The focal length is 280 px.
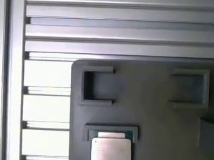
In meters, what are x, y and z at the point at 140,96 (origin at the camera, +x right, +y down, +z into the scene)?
(0.037, 0.019, 0.304)

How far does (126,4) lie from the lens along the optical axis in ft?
1.035

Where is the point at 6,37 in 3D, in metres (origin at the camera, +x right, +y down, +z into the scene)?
(-0.114, -0.048, 0.321)

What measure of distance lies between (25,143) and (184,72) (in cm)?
19.3

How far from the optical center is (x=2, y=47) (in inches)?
12.54

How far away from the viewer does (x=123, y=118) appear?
0.304 metres

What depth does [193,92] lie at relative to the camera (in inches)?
11.73

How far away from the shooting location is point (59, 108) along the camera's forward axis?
1.035 feet

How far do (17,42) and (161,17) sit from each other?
0.163 meters

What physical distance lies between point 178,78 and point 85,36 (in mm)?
114

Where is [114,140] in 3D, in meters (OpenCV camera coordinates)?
(0.007, 0.065, 0.290)

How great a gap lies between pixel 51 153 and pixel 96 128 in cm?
6.5

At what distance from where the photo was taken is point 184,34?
311mm

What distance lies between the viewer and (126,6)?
0.315 m

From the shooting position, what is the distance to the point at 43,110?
31.6 centimetres

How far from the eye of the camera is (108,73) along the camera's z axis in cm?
30.7

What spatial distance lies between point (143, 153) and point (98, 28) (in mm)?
148

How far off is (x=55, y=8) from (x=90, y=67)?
93 mm
